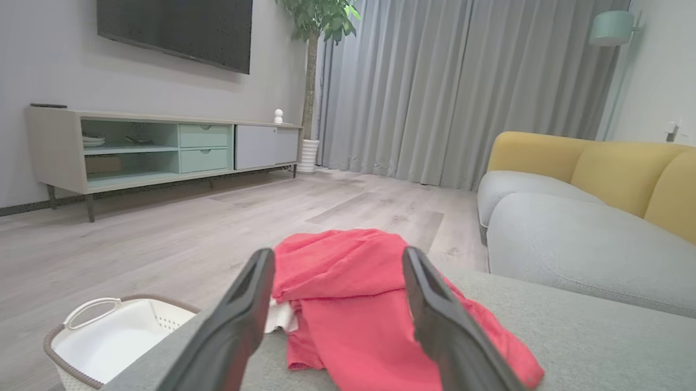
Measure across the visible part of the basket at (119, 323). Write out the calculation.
Physical span: about 24.5 cm
Edges: (58, 372), (155, 295)
Span in the image = sqrt((155 - 58)^2 + (372 - 295)^2) = 124 px
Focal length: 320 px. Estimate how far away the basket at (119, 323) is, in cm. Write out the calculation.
Distance = focal length * physical span / span in the image = 320 * 24.5 / 124 = 63.2 cm
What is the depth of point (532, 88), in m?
3.122
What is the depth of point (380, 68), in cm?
361.1
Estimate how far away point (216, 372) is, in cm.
6.2
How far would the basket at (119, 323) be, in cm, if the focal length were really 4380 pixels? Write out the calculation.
Distance = focal length * physical span / span in the image = 4380 * 24.5 / 124 = 865.4 cm
